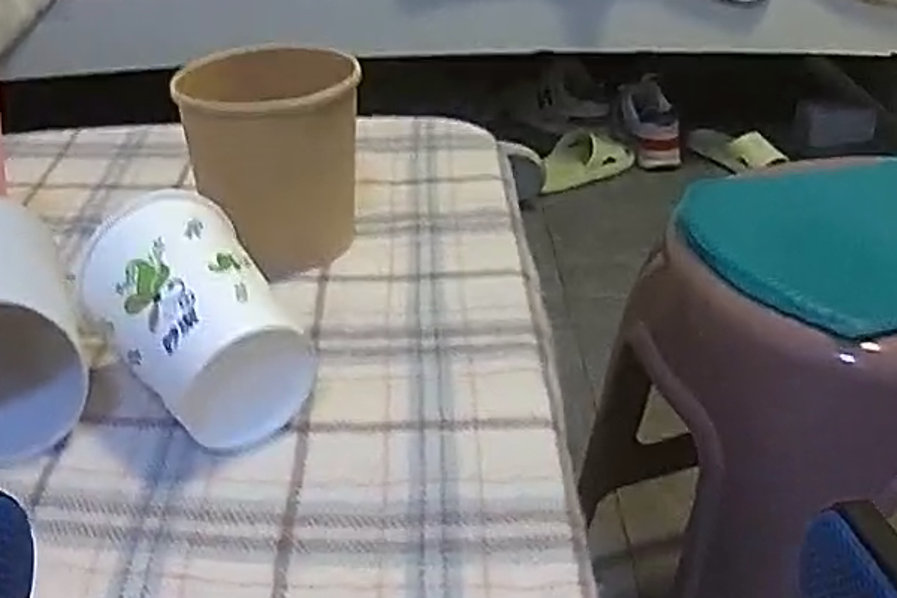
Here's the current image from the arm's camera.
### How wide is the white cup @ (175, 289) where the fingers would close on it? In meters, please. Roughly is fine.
approx. 0.06 m

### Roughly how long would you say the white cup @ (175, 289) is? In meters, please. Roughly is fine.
approx. 0.10 m

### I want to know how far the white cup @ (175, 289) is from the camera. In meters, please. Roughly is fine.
approx. 0.31 m

